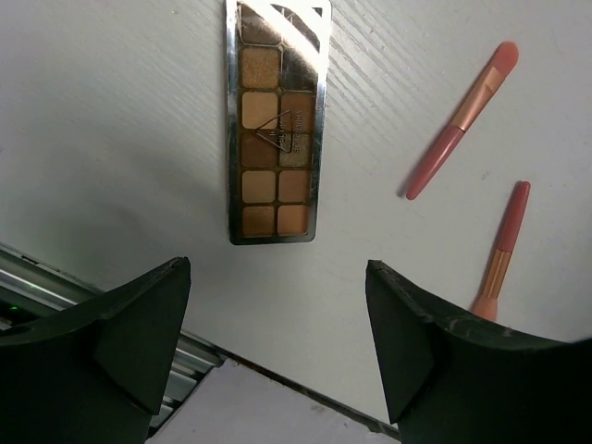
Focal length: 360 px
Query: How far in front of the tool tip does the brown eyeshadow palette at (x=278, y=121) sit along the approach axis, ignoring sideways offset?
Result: 0.085 m ahead.
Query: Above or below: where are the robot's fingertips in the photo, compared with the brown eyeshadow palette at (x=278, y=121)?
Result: In the photo, the robot's fingertips are below the brown eyeshadow palette at (x=278, y=121).
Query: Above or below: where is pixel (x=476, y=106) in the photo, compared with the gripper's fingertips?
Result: Pixel (x=476, y=106) appears above the gripper's fingertips in the photo.
